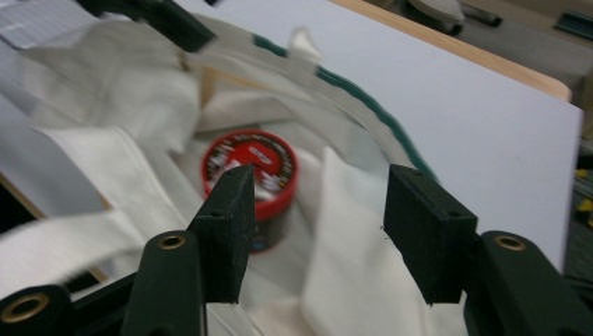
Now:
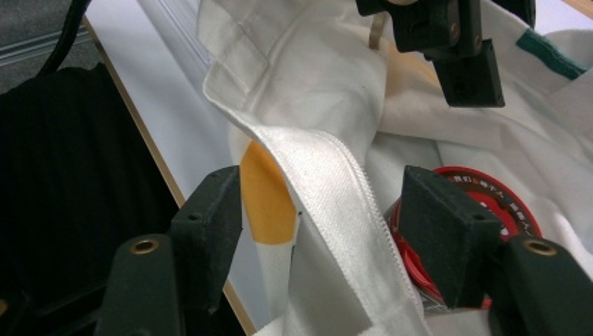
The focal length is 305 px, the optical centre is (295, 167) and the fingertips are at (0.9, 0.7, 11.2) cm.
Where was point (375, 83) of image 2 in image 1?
[187, 93]
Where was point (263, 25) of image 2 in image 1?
[82, 70]
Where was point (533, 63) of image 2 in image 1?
[265, 52]
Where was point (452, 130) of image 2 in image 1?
[253, 112]
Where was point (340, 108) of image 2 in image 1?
[157, 115]
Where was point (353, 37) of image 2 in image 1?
[170, 66]
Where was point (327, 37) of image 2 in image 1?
[148, 69]
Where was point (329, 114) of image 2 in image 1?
[151, 120]
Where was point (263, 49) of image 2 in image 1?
[87, 87]
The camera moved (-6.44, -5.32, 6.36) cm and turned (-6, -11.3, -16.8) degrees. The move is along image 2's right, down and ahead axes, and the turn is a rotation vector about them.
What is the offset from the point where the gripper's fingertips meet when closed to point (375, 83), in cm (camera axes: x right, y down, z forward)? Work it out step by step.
Same point in image 1: (187, 93)
Lens distortion: small
With the camera's turn undone = (187, 93) rotated by (6, 11.3, 16.8) degrees = (278, 43)
Parallax in x = 278 - 375 = -97 px
Pixels from centre = 278 - 295 = -17 px
Depth = (focal length * move right - pixels from centre * move ahead) / parallax = (305 * (-6.44) - (-17) * 6.36) / (-97) = (-1964.2 - (-108.12)) / (-97) = -1856.08 / (-97) = 19.1 cm
Right of the camera = (x - centre x) * depth / focal length = (375 - 295) * 19.1 / 305 = 5.0 cm
Down from the camera = (y - centre y) * depth / focal length = (83 - 167) * 19.1 / 305 = -5.3 cm
Offset = (right, down, depth) - fingertips = (5.0, -5.3, 19.1) - (0.9, 0.7, 11.2) = (4.1, -6.0, 7.9) cm
Between the fingers? no
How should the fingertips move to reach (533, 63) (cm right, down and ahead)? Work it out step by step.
Same point in image 1: (265, 52)
Lens distortion: small
With the camera's turn undone = (265, 52) rotated by (6, 11.3, 16.8) degrees = (366, 18)
Parallax in x = 366 - 533 = -167 px
Pixels from centre = 366 - 295 = 71 px
Depth = (focal length * move right - pixels from centre * move ahead) / parallax = (305 * (-6.44) - 71 * 6.36) / (-167) = (-1964.2 - 451.56) / (-167) = -2415.76 / (-167) = 14.5 cm
Right of the camera = (x - centre x) * depth / focal length = (533 - 295) * 14.5 / 305 = 11.3 cm
Down from the camera = (y - centre y) * depth / focal length = (63 - 167) * 14.5 / 305 = -4.9 cm
Offset = (right, down, depth) - fingertips = (11.3, -4.9, 14.5) - (0.9, 0.7, 11.2) = (10.4, -5.6, 3.3) cm
Between the fingers? no
